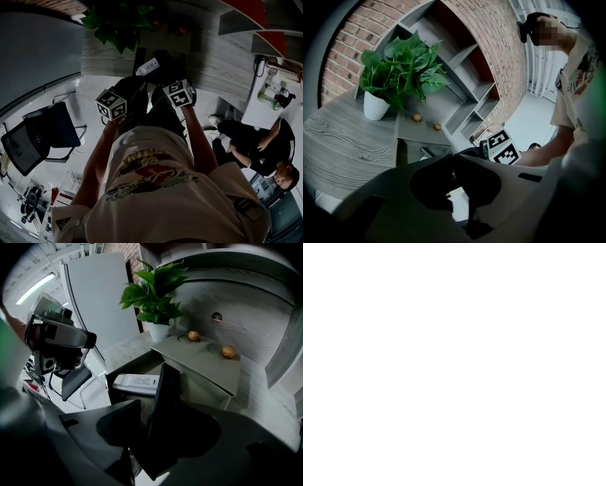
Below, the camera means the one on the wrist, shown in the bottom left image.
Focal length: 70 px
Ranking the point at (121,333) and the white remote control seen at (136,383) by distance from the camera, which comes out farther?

the point at (121,333)

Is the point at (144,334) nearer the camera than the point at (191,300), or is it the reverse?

the point at (191,300)

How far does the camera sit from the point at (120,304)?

0.573m

